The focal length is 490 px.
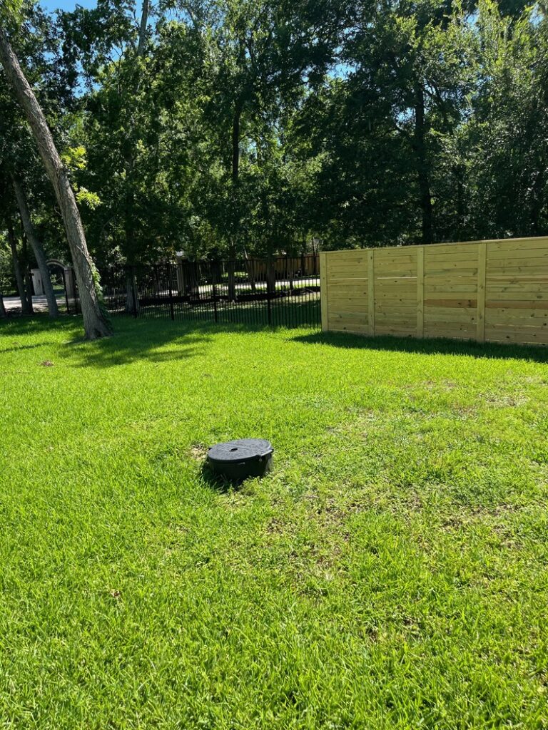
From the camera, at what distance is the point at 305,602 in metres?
2.34

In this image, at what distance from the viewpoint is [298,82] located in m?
15.7

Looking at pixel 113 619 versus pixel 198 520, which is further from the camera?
pixel 198 520

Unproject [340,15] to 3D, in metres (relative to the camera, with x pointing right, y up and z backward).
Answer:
(1.95, 10.23, -14.21)

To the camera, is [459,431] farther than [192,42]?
No

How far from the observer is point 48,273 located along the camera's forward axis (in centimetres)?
1745

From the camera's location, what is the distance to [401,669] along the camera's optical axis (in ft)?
6.38

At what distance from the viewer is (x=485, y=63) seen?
1224cm

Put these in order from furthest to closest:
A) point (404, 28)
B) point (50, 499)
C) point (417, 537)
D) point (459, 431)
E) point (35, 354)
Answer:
1. point (404, 28)
2. point (35, 354)
3. point (459, 431)
4. point (50, 499)
5. point (417, 537)

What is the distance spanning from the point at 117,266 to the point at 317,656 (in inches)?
650

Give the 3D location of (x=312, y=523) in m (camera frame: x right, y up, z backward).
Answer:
(0.24, -0.99, -3.03)

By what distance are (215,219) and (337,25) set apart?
6886 millimetres

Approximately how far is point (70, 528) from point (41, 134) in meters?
10.7

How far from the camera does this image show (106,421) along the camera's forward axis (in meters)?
5.14

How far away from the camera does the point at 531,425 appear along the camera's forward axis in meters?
4.38

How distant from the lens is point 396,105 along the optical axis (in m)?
14.2

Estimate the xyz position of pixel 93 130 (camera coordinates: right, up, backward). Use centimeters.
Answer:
(-665, 862, -1788)

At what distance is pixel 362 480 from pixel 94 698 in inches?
85.0

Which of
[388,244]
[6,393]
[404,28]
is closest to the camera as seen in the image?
[6,393]

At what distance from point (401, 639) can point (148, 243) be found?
742 inches

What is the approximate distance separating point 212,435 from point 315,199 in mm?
12424

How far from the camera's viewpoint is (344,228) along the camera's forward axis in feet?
50.3
